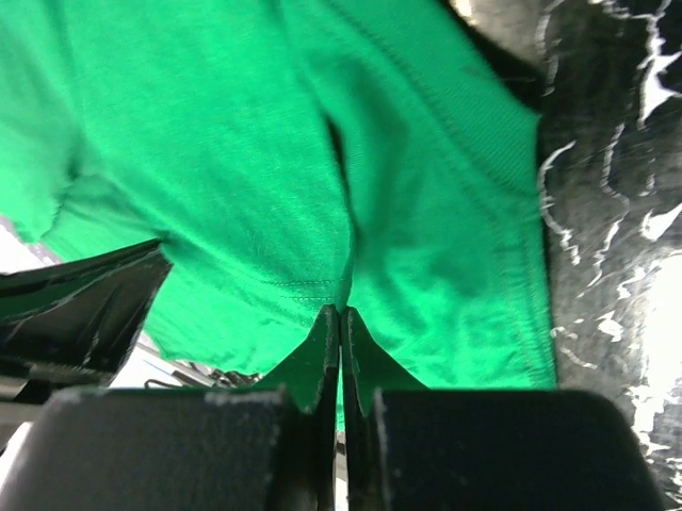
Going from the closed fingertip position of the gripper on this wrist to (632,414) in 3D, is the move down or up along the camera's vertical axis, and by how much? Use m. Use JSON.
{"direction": "down", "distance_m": 0.041}

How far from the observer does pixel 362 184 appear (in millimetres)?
147

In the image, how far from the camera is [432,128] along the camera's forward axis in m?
0.117

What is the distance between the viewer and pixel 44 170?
0.338 m

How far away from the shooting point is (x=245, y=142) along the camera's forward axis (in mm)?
172

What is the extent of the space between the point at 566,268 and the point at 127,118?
21.1cm

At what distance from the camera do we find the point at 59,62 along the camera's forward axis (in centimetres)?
21.0

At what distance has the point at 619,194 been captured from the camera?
10.4 cm

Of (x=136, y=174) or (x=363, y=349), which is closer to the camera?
(x=363, y=349)

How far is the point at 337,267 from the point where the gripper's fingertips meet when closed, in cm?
4.6

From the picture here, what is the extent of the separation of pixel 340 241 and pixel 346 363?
8.9 cm

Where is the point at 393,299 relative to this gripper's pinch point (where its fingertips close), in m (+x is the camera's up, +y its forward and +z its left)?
(0.002, 0.031, -0.023)

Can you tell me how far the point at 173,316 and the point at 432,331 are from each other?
0.343 metres

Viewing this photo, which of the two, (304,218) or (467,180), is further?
(304,218)

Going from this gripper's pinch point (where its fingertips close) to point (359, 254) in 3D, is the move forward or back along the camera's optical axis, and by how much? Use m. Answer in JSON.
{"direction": "forward", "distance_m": 0.025}

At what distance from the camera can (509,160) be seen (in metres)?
0.113

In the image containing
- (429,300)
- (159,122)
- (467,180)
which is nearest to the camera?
(467,180)

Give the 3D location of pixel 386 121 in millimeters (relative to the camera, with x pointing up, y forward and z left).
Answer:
(42, 126, -12)

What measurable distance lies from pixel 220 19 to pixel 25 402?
200mm

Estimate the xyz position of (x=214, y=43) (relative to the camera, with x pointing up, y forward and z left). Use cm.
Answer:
(7.5, 14.2, 4.5)

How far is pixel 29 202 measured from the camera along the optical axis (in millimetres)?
426

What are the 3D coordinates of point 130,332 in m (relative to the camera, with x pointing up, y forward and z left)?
(-0.043, 0.245, 0.127)

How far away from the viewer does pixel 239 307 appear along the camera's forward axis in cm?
30.8

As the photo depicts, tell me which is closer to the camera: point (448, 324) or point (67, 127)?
point (448, 324)

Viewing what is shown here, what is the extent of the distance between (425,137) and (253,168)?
0.088 metres

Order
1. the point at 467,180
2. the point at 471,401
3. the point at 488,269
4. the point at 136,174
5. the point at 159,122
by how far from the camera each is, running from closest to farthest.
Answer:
the point at 471,401
the point at 467,180
the point at 488,269
the point at 159,122
the point at 136,174
